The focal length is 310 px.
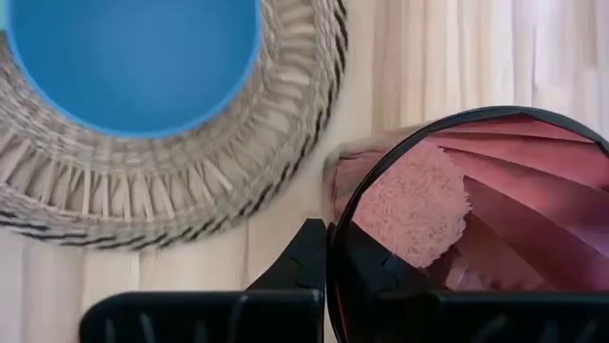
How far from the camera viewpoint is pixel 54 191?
0.255 meters

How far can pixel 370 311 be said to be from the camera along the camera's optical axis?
2.60 inches

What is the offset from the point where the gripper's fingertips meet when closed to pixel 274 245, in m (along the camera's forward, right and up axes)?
(0.168, -0.035, -0.046)

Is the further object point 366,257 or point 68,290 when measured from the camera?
point 68,290

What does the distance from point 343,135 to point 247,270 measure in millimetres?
150

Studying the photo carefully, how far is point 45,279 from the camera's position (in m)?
0.255

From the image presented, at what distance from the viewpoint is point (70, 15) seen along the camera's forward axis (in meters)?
0.213

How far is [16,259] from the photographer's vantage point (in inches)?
9.93

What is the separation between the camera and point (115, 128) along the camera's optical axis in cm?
19.5

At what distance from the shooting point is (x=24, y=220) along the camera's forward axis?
252 mm

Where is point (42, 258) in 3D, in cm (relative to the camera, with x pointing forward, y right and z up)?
(25.5, -21.6, -7.1)

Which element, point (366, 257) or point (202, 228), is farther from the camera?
point (202, 228)

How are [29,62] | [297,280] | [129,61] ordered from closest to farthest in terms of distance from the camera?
[297,280]
[29,62]
[129,61]

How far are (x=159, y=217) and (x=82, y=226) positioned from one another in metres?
0.063

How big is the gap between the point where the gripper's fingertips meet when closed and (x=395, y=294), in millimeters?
54

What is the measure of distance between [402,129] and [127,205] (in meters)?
0.254

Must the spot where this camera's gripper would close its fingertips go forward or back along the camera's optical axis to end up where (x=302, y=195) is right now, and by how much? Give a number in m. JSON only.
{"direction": "forward", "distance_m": 0.171}

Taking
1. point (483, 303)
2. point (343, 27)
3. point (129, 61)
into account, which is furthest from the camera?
point (343, 27)

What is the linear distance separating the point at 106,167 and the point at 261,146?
0.132 meters

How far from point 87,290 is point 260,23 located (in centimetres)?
25.7

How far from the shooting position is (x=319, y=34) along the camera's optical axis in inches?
11.03

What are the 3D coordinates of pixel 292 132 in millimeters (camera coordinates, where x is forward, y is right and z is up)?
(280, -8, 37)

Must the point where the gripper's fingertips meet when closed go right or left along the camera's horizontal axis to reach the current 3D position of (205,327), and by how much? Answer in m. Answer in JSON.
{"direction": "left", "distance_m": 0.022}

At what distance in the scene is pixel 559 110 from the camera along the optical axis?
0.313 meters

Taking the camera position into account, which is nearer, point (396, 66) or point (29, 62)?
point (29, 62)

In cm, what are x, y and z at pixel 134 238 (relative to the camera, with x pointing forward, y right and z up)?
(26.1, -14.2, -5.6)

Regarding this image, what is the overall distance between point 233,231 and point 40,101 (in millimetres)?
192
